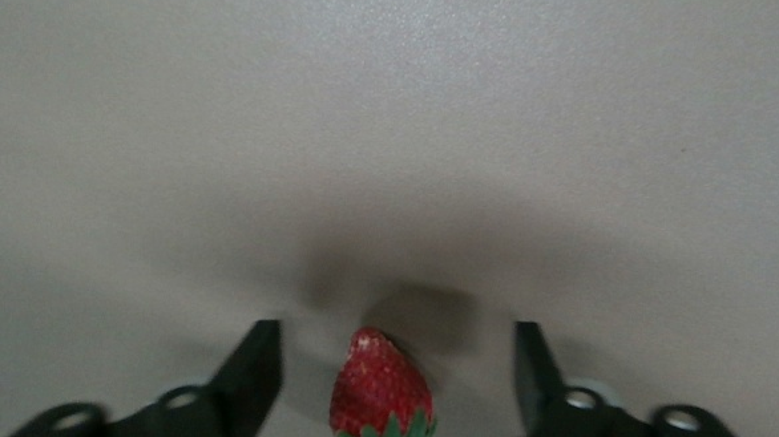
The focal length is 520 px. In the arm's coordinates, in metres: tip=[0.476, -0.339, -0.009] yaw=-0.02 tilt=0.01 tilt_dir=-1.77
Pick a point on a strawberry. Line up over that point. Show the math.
Strawberry: pixel (382, 415)
Going straight down, the gripper lands at: (397, 342)
Gap right in the image: about -0.003 m
Gap up in the image: about -0.008 m
Image right, in the arm's axes = (cos(yaw), sin(yaw)) = (cos(-0.02), sin(-0.02)) = (1.000, -0.020)
Image up, in the arm's axes = (-sin(yaw), cos(yaw)) = (0.020, 1.000)
Move = gap right * image right + gap up * image up = -0.003 * (1.000, -0.020) + (-0.008) * (0.020, 1.000) = (-0.003, -0.008) m
Target = tip + move = (0.476, -0.339) + (-0.003, -0.008) = (0.473, -0.347) m
Length of the move = sqrt((-0.003)^2 + (-0.008)^2) = 0.009 m
Lined up before the move (within 0.02 m)? 0.009 < 0.02, so yes
